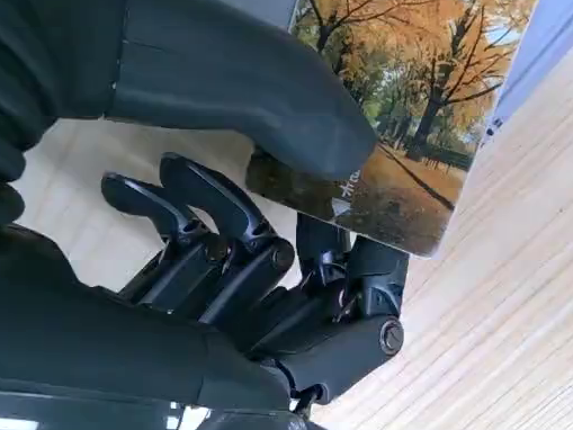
### distance from camera to point x=88, y=131? Tell me briefly.
It's about 18 centimetres away.

### how far is point x=498, y=149 from point x=88, y=131 in real life
Tell me briefly.
Approximately 14 centimetres.

### Compute the norm of the vector from point x=244, y=215 to point x=376, y=391. Tell me briefly.
Straight line: 11 centimetres.

### Please report the distance between the lens and point x=376, y=391. Tell me briefly.
20 centimetres from the camera.

